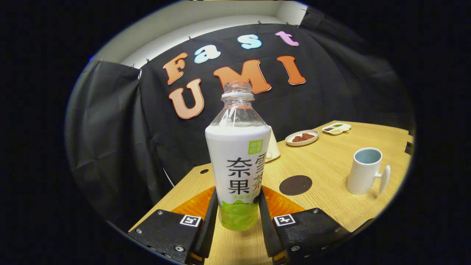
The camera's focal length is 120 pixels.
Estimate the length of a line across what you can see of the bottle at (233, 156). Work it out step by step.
Real size ≈ 4.7 cm
Edges: (211, 161), (266, 151)
Size in the image = √((266 − 211)² + (161 − 151)²) = 56 px
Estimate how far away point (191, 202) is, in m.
0.097
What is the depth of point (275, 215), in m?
0.075
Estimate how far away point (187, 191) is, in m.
0.383
